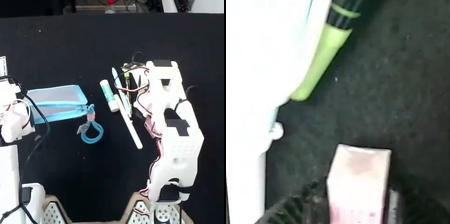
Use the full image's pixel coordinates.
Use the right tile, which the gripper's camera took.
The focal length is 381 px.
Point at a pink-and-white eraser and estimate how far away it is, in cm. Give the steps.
Position in the image: (357, 218)
Edge pixels: (329, 216), (382, 222)
Span in pixels = √((382 − 329)² + (222 − 216)²) = 53 px
Physical span ≈ 1.7 cm
Depth = focal length × physical span / span in pixels = 381 × 1.7 / 53 = 12.2 cm
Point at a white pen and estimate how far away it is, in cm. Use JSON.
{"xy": [242, 92], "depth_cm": 10.6}
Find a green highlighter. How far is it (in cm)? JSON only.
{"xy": [328, 59], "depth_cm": 10.0}
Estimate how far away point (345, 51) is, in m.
0.104
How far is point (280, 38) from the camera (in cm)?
9.4
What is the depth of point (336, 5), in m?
0.090
